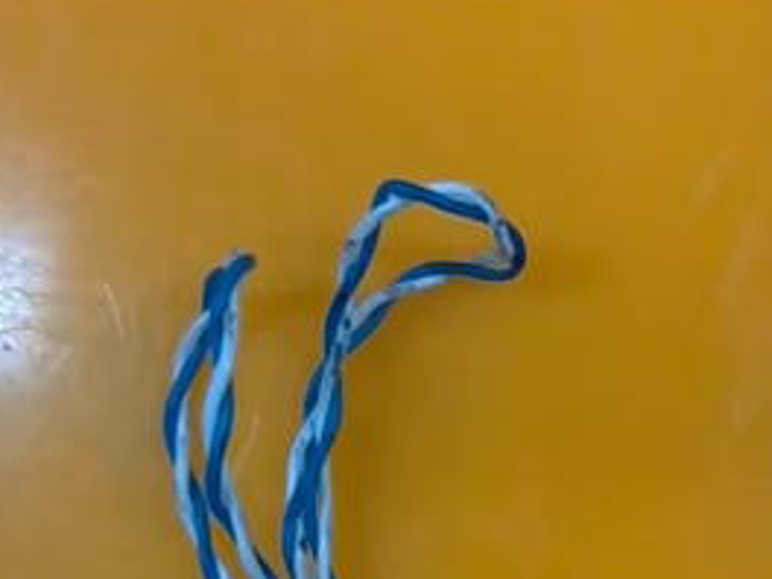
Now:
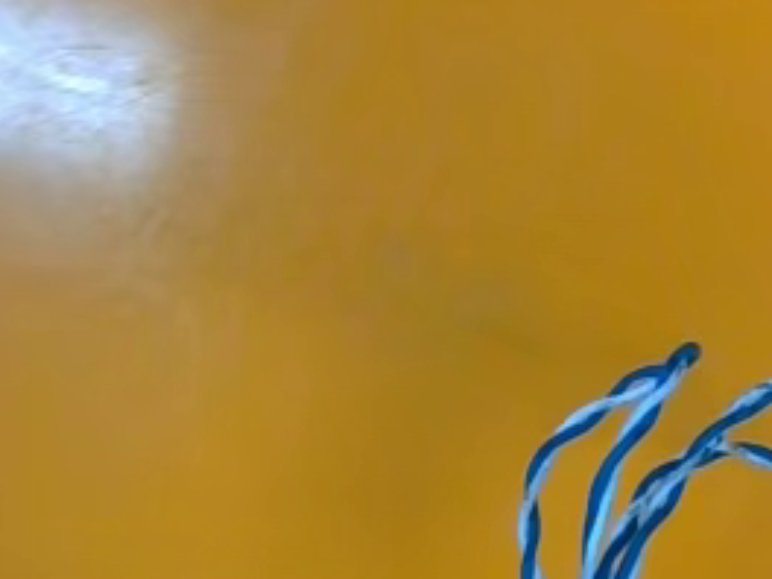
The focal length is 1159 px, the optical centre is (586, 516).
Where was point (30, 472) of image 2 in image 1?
out of view
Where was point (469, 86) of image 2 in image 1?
out of view
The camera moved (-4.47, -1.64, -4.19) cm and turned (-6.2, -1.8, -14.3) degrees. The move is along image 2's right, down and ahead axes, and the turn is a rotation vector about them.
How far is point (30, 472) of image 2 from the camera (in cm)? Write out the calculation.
In image 1: out of view, so can't triangulate
Depth by eye ≈ 14.5 cm
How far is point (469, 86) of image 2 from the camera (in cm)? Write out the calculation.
In image 1: out of view, so can't triangulate
Depth by eye ≈ 13.9 cm
